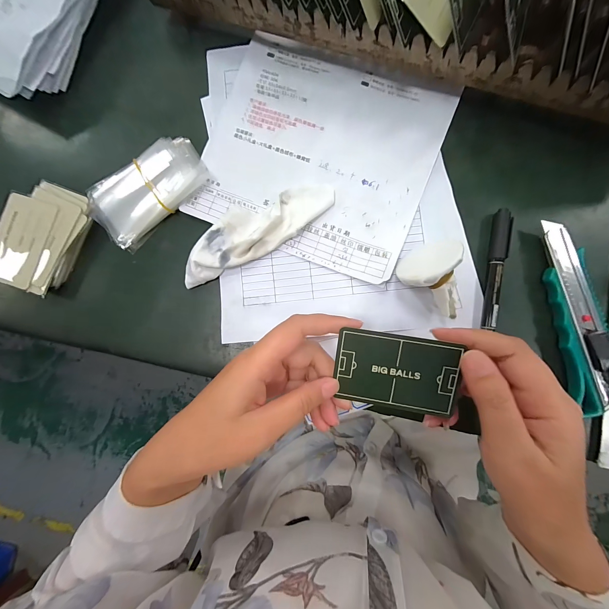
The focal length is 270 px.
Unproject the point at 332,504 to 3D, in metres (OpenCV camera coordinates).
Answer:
(0.031, 0.217, 0.290)

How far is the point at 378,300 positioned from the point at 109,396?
1.25m

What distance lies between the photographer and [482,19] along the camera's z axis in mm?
197

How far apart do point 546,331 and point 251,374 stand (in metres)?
0.25

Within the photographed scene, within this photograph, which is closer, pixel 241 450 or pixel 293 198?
pixel 241 450

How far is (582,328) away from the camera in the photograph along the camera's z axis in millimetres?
215

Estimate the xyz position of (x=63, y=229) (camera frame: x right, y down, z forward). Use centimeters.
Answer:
(-23.2, -7.2, 25.7)

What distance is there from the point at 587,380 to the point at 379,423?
224 mm

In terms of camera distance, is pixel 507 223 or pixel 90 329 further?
pixel 90 329

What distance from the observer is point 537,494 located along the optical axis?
14.9 centimetres

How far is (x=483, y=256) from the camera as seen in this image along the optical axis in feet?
0.79

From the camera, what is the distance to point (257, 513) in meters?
0.31

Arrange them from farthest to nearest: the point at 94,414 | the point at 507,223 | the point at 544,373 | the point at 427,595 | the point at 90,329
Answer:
the point at 94,414 > the point at 90,329 > the point at 507,223 > the point at 427,595 > the point at 544,373

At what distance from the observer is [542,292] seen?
9.19 inches

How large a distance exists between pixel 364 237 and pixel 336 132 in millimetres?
106

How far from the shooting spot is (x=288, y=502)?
30.3 centimetres

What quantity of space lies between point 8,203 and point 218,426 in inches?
12.10

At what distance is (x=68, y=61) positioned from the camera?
270mm

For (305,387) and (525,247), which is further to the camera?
(525,247)

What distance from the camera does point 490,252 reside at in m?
0.24

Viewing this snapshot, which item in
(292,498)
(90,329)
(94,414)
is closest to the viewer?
(90,329)

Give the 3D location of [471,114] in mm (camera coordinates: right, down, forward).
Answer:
(154, -176, 247)

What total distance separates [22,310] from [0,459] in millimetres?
1413
